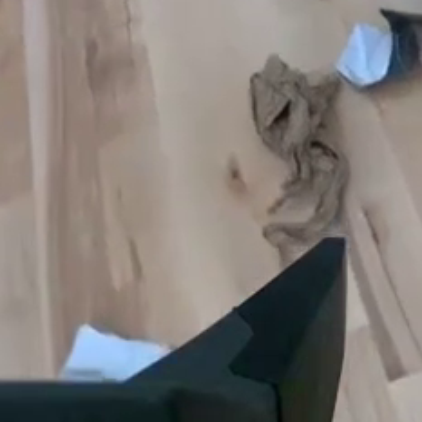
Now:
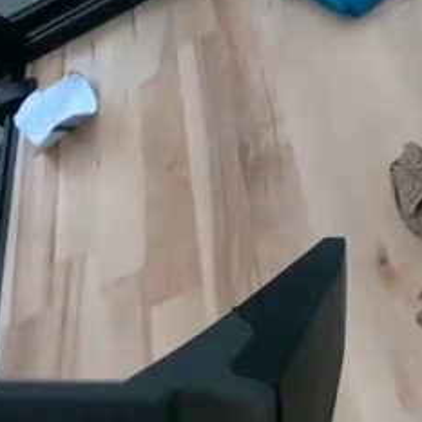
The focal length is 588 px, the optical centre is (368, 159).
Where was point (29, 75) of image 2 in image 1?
out of view
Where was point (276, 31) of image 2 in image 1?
out of view
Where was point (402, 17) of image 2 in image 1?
out of view
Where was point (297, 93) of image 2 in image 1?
out of view
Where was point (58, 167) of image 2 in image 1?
out of view
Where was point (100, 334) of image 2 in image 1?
out of view
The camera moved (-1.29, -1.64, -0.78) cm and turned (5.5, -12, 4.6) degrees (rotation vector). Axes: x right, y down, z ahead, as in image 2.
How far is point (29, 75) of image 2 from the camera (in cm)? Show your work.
Same point in image 1: out of view, so can't triangulate
Depth ≈ 63.2 cm
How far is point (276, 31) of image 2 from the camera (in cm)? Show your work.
Same point in image 1: out of view, so can't triangulate
Depth ≈ 52.5 cm
